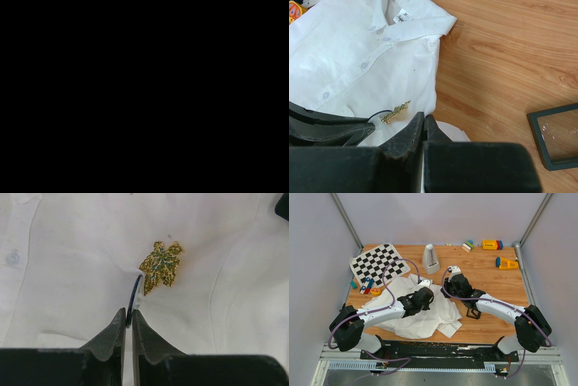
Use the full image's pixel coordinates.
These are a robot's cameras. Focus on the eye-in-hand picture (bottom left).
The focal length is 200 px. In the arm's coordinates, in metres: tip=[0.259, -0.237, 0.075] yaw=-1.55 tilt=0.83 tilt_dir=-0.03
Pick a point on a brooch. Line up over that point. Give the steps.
Brooch: pixel (160, 266)
Spot straight below the gripper: (127, 308)
Offset right in the image ≈ 0.029 m
Offset up in the image ≈ 0.038 m
Image right, in the arm's axes = (cos(yaw), sin(yaw)) = (cos(-1.55), sin(-1.55)) = (0.021, -1.000)
Image up, in the arm's axes = (-sin(yaw), cos(yaw)) = (1.000, 0.021)
Move = offset right × image right + offset up × image up = 0.029 × (0.021, -1.000) + 0.038 × (1.000, 0.021) = (0.039, -0.028) m
Goal = tip + move = (0.259, -0.237) + (0.039, -0.028) = (0.298, -0.265) m
Distance to move = √(0.039² + (-0.028)²) = 0.048 m
Lined up before the move (within 0.02 m)? 0.048 ≥ 0.02, so no
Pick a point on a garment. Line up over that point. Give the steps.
Garment: pixel (71, 248)
Spot straight below the gripper: (127, 308)
Offset right in the image ≈ -0.051 m
Offset up in the image ≈ 0.053 m
Image right, in the arm's axes = (cos(yaw), sin(yaw)) = (cos(-1.55), sin(-1.55)) = (0.021, -1.000)
Image up, in the arm's axes = (-sin(yaw), cos(yaw)) = (1.000, 0.021)
Move = offset right × image right + offset up × image up = -0.051 × (0.021, -1.000) + 0.053 × (1.000, 0.021) = (0.052, 0.052) m
Goal = tip + move = (0.259, -0.237) + (0.052, 0.052) = (0.311, -0.185) m
Distance to move = √(0.052² + 0.052²) = 0.074 m
Lined up before the move (within 0.02 m)? 0.074 ≥ 0.02, so no
